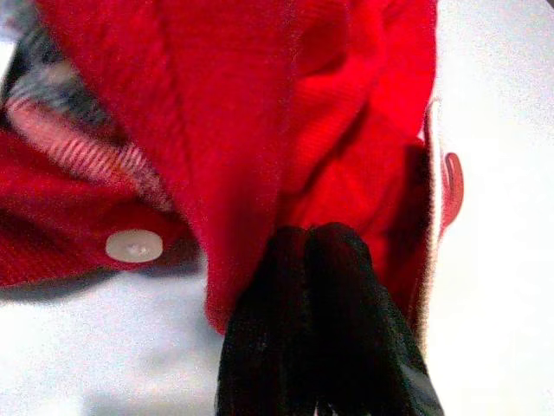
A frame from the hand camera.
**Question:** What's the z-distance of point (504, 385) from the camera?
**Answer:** Approx. 16.1 centimeters.

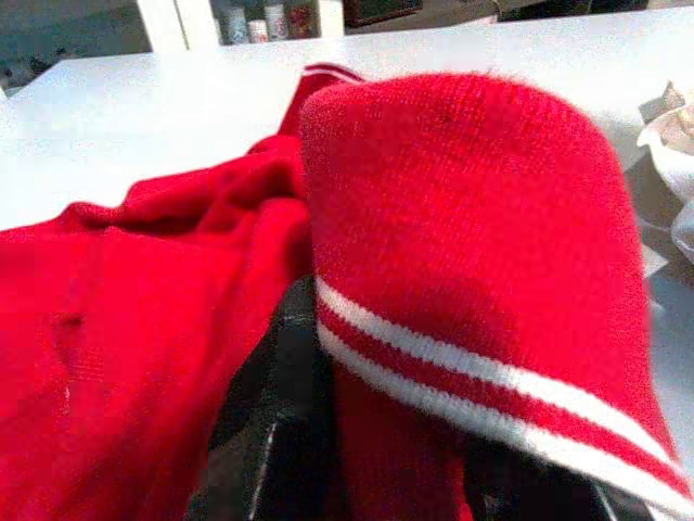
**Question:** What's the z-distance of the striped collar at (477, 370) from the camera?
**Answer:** Approx. 5.3 centimeters.

